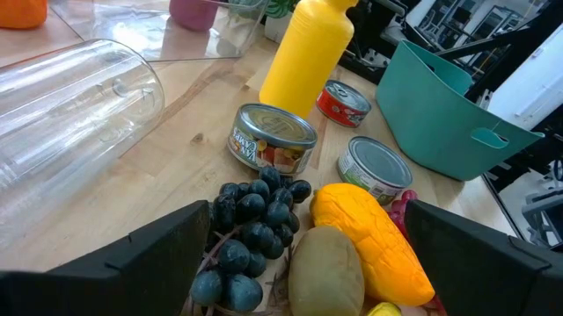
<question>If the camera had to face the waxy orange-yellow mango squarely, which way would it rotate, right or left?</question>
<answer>right</answer>
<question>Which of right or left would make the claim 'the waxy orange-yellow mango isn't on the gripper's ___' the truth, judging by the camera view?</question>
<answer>left</answer>
